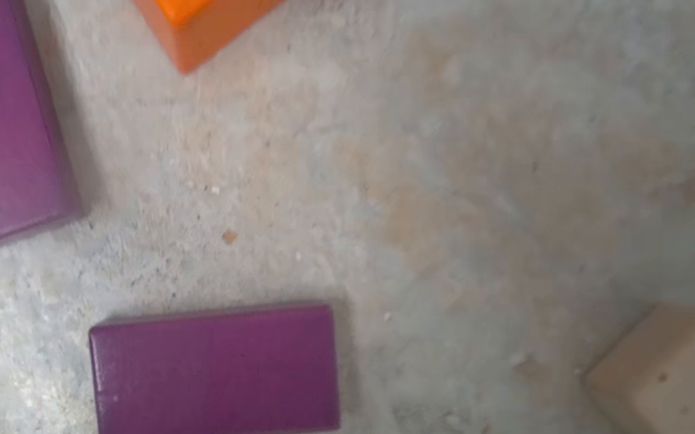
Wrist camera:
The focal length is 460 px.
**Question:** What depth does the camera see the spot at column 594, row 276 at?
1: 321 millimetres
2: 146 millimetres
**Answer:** 2

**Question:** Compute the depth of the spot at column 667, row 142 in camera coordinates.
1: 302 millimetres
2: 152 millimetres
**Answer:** 2

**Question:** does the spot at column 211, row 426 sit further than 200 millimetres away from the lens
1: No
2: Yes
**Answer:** 1

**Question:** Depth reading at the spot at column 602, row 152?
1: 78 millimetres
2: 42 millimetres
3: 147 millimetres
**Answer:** 3

